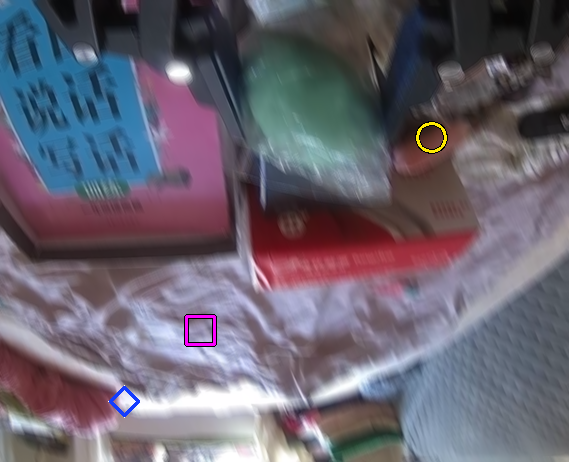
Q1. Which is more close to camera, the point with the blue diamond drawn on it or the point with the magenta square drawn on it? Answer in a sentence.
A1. In the depth comparison of the point with the blue diamond drawn on it and the point with the magenta square drawn on it, the closer one is the point with the magenta square drawn on it.

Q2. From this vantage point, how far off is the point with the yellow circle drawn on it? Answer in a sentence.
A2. The camera sees the point with the yellow circle drawn on it at a depth of 14.7 cm.

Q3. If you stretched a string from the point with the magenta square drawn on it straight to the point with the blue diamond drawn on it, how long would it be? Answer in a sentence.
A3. A straight line from the point with the magenta square drawn on it to the point with the blue diamond drawn on it would be 111.5 cm long.

